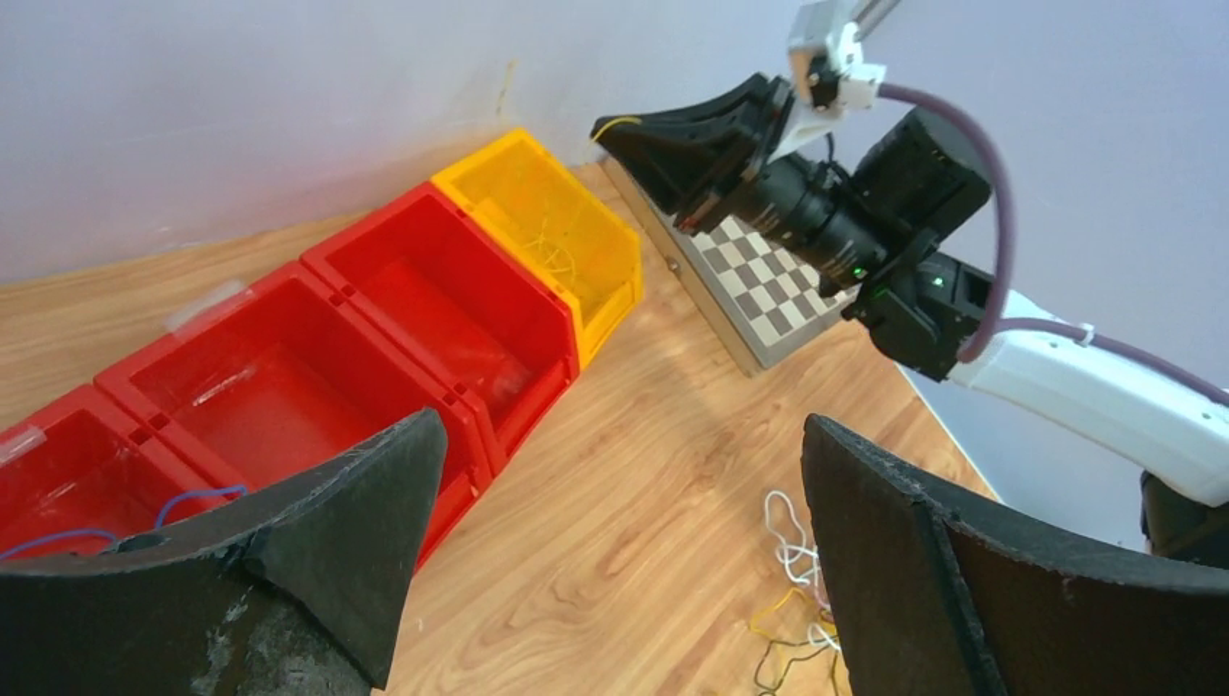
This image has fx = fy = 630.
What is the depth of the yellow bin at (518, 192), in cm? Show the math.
Physical size ≈ 18.0 cm
Edge pixels: (486, 147), (623, 318)
Apparent size = √((623 − 486)² + (318 − 147)²) = 219 px
Depth = focal length × physical size ÷ apparent size = 630 × 18.0 ÷ 219 = 51.8 cm
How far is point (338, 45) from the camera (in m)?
0.355
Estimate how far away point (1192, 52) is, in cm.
62.3
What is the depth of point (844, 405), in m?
0.731
